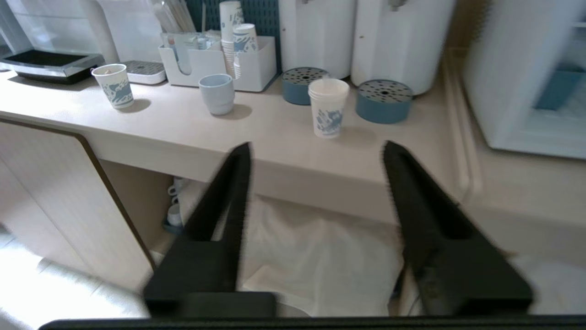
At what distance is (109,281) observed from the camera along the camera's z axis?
4.288 ft

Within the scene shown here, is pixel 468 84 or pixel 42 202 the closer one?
pixel 468 84

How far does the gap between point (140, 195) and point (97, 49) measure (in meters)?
0.447

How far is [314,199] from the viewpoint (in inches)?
23.10

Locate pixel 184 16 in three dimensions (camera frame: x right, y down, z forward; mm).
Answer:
(-308, -407, 829)

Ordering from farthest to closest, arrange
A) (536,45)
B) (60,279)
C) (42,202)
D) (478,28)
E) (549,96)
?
(60,279) → (42,202) → (478,28) → (549,96) → (536,45)

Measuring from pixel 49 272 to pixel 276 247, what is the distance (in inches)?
49.18

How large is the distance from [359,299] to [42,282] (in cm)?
145.0

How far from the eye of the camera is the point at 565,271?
24.27 inches

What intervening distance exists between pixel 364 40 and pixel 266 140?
1.083 ft

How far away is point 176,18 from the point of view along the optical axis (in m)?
0.801

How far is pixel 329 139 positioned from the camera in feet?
1.990

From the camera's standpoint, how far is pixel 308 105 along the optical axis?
719mm

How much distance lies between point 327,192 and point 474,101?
0.381m

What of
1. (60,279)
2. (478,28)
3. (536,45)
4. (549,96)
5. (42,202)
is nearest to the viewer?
(536,45)

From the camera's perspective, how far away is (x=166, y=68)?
2.634 ft

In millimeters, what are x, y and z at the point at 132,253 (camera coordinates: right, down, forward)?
(-554, 305, 1018)

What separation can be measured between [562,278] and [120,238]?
1.185m

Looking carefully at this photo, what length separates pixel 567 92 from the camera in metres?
0.536

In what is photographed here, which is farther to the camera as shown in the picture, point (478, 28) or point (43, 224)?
point (43, 224)

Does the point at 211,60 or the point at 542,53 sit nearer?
the point at 542,53

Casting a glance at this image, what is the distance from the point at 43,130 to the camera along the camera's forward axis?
735 millimetres

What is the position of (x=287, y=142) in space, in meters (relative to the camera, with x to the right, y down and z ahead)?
(-0.016, -0.044, 0.604)
